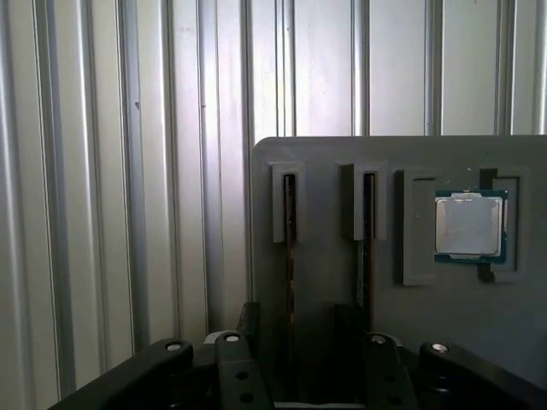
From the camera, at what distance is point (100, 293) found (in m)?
0.177

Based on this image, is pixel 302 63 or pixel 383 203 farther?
pixel 302 63

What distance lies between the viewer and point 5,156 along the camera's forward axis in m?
0.170

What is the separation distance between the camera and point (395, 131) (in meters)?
0.178

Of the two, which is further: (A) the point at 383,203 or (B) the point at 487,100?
(B) the point at 487,100

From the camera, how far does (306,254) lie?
172 mm

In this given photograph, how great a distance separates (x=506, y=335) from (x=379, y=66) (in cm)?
16.0

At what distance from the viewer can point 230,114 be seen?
0.572 feet

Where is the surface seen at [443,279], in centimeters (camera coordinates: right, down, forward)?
(8.9, 3.7, 17.7)

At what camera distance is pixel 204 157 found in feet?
0.575

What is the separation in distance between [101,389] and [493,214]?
6.99 inches

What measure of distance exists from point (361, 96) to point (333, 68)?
0.020 m

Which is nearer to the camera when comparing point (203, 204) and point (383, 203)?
point (383, 203)

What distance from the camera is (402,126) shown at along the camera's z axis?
178mm

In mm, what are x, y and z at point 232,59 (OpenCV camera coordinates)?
(-21, -77, 172)

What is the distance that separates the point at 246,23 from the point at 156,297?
5.92 inches

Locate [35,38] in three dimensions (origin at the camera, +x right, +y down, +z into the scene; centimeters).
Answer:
(-12.0, -8.6, 16.7)

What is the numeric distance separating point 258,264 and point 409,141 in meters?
0.100

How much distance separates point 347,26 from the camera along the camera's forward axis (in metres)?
0.174

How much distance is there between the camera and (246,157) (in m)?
0.176

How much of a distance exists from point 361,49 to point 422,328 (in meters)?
0.151
